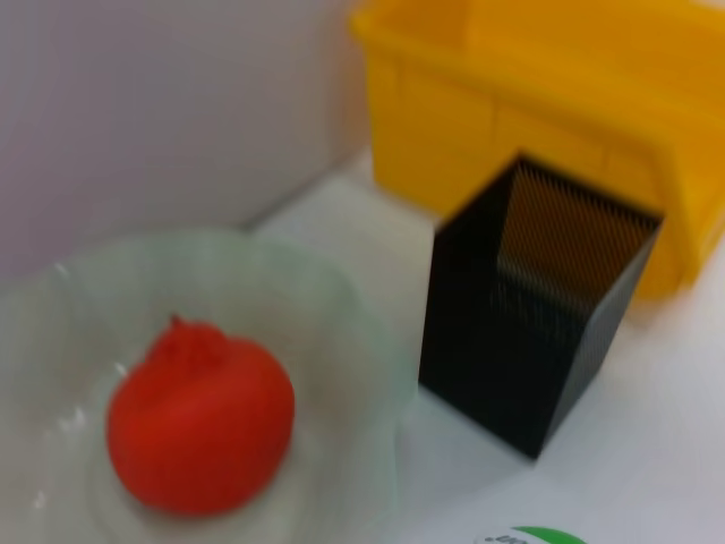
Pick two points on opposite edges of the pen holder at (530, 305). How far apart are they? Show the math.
Actual span ≈ 12.9 cm
Opposite edges: (467, 416), (570, 179)
Apparent span = √((570 − 467)² + (416 − 179)²) = 258 px
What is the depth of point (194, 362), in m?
0.327
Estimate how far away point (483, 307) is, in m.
0.304
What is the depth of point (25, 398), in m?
0.352
